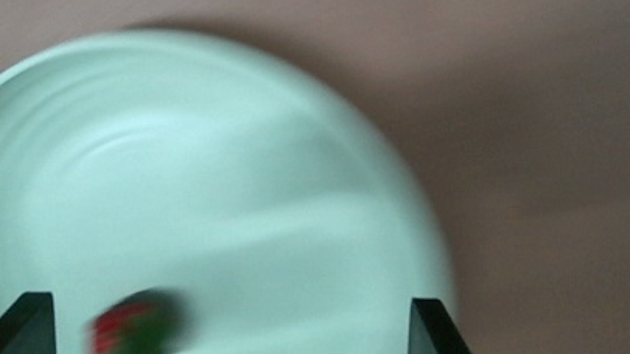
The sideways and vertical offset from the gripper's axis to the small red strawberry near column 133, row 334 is 4 centimeters to the left and 3 centimeters down.
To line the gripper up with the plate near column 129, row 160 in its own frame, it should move 4 centimeters to the left and 4 centimeters up.
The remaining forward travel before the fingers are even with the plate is 6 centimeters.
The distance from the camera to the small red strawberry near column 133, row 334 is 23 centimeters.
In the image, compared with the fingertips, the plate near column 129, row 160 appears higher.
